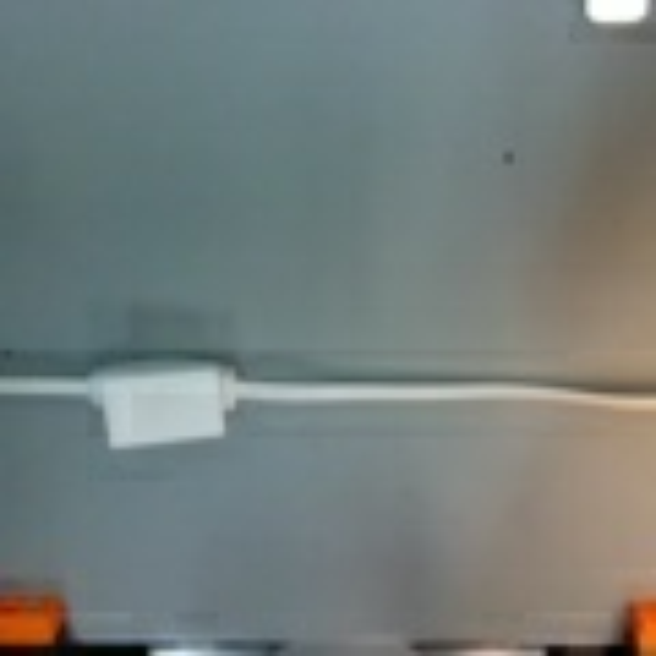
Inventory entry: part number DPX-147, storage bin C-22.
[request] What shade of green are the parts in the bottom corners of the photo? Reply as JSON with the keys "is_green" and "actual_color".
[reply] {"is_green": false, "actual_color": "orange"}
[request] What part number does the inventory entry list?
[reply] DPX-147
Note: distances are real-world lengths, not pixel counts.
[request] distance pixel (270, 593) and pixel (549, 319)
Reply in plain English.
[reply] 18.0 centimeters or so.
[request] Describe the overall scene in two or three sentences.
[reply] A white cable runs from side to side across a plain grey surface, with a boxy white piece along it toward the left. Orange parts show at the two lower corners, and a bright white shape is cut off by the top edge near the right. The picture is blurry, with a warmer tint on the right.
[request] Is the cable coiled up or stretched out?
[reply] It is stretched out.
[request] Determine the distance from pixel (24, 128) to the point at (161, 401). Reply in plain English.
[reply] That's roughly 11.1 centimeters.
